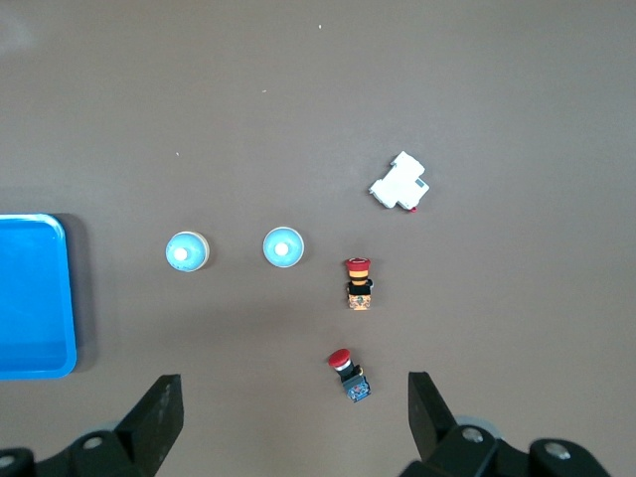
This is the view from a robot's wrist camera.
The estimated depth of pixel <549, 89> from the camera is 23.0 inches.
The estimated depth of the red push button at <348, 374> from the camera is 24.1 inches.
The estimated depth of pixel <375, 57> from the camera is 23.0 inches.
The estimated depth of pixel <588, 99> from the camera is 23.1 inches.
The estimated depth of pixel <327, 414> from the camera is 25.3 inches.
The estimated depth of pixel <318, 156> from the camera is 23.7 inches.
